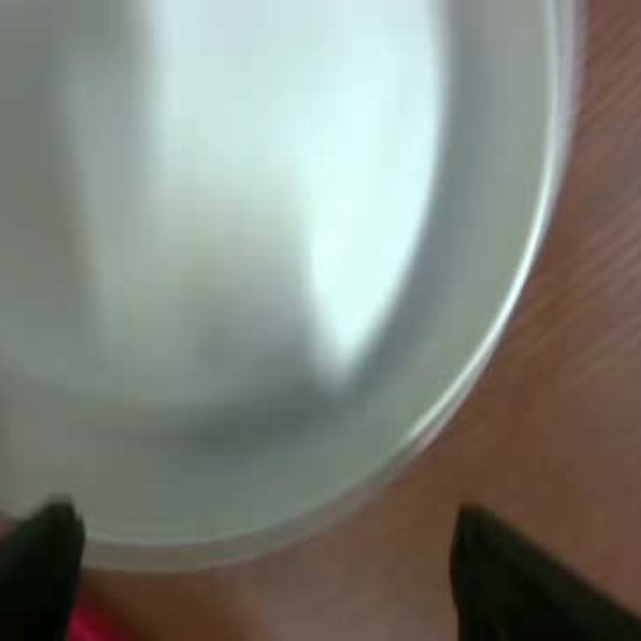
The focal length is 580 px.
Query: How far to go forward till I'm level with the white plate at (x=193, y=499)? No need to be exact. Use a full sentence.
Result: The approach depth from the fingertips to the white plate at (x=193, y=499) is about 0.05 m.
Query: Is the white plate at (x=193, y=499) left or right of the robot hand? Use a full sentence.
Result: Compared with the jaws, the white plate at (x=193, y=499) is off to the left.
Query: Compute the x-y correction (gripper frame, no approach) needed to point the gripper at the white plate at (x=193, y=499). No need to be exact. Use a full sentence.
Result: The sideways and vertical offset from the gripper's axis to the white plate at (x=193, y=499) is 0.02 m left and 0.04 m down.
